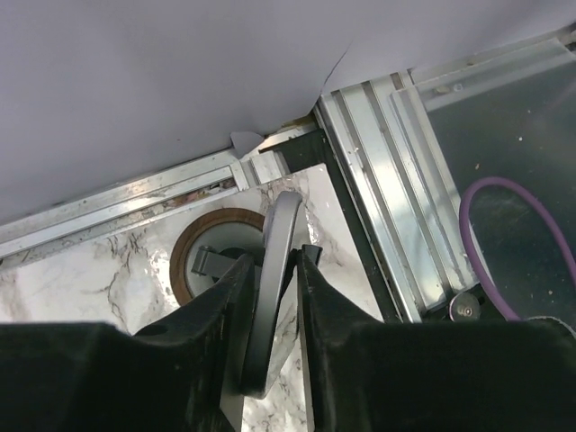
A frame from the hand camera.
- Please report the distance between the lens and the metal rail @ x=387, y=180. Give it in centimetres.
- 30.6cm
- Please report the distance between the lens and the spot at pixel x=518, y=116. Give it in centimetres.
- 33.6cm
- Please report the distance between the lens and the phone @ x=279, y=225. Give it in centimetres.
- 12.1cm
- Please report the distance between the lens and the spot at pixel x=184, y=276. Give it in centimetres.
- 26.1cm
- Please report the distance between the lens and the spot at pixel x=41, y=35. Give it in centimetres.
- 12.3cm
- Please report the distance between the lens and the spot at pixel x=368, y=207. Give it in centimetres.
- 30.0cm
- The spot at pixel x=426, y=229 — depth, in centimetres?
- 30.8cm
